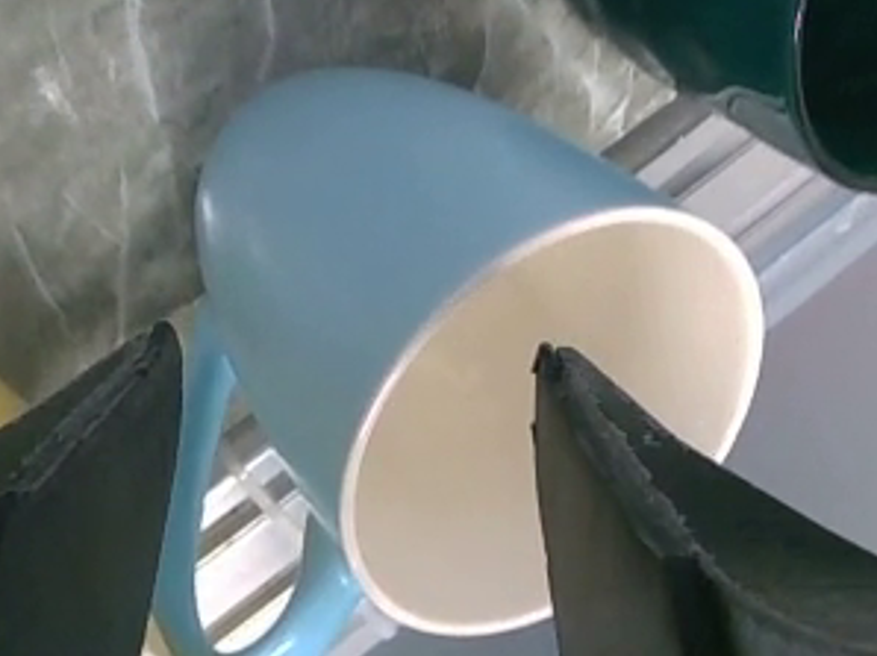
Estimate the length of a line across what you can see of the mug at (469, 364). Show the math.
Real size ≈ 9.2 cm
Edge pixels: (442, 632), (497, 105)
Size in pixels = √((497 - 442)² + (632 - 105)²) = 530 px
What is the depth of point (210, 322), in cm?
24.3
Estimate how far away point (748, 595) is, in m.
0.070
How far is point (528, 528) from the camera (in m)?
0.205
